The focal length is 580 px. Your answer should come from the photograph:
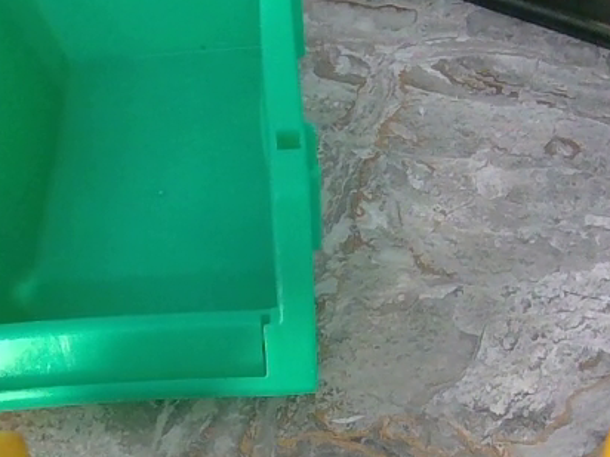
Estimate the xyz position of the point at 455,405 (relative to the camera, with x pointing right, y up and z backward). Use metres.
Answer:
(0.052, -0.061, -0.197)

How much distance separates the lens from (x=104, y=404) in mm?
205

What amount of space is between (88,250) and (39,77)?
0.08 meters

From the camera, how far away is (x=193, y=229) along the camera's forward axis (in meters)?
0.23

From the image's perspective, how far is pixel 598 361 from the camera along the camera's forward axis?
0.20 m

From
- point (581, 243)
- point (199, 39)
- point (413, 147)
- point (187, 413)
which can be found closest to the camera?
point (187, 413)

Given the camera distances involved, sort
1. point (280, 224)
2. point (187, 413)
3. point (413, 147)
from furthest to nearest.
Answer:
point (413, 147), point (187, 413), point (280, 224)

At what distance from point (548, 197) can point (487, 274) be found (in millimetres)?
44

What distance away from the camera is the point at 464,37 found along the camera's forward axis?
276mm

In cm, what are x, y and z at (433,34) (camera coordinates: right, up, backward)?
(6.2, 9.3, -27.9)

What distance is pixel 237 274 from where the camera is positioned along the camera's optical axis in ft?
0.73

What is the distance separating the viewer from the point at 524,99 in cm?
25.7

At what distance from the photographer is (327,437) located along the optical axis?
195mm

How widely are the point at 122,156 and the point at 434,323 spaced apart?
0.486ft

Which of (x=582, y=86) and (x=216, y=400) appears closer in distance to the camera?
(x=216, y=400)

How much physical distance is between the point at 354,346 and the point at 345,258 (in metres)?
0.04

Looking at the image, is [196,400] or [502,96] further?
[502,96]

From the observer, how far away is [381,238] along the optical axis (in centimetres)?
22.9

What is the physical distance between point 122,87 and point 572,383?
0.738 feet

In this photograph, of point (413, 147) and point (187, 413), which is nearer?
point (187, 413)

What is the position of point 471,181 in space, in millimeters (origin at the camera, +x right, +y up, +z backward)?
(69, 20, -239)

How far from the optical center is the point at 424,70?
26.8cm

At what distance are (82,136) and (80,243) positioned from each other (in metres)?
0.05
